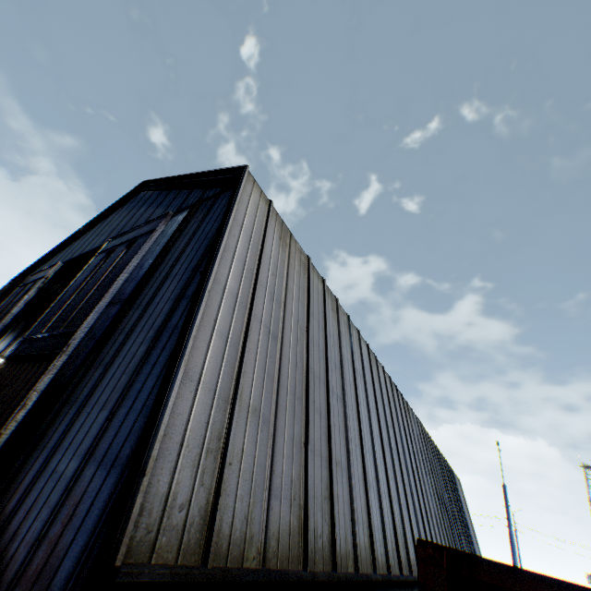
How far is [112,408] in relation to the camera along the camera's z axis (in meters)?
5.61

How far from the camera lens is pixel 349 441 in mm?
9820

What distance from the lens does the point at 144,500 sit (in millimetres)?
3688

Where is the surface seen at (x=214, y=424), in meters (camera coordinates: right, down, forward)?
(-1.39, 2.21, 5.08)

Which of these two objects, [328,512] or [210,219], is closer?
[328,512]

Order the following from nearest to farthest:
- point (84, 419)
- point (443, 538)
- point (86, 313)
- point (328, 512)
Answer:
point (84, 419)
point (328, 512)
point (86, 313)
point (443, 538)

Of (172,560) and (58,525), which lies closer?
(172,560)

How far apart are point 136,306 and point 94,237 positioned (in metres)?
12.7

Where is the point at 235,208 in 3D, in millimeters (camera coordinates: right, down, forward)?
(-1598, -2342, 7930)

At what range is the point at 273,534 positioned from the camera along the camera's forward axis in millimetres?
5512

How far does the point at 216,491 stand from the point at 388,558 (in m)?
8.70

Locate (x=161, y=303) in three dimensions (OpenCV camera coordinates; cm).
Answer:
(-335, 20, 738)

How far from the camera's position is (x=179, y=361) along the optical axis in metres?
4.79

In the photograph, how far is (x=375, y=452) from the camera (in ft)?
38.9

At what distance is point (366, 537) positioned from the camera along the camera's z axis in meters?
8.93

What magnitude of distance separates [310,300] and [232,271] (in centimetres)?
432

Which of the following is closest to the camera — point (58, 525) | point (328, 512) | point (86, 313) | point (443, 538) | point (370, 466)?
point (58, 525)

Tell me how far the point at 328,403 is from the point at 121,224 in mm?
14214

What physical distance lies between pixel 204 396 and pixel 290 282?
552 cm

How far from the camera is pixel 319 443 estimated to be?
821 cm

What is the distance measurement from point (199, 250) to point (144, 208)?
31.5ft

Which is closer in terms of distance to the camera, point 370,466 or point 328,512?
point 328,512

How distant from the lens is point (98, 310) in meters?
8.96
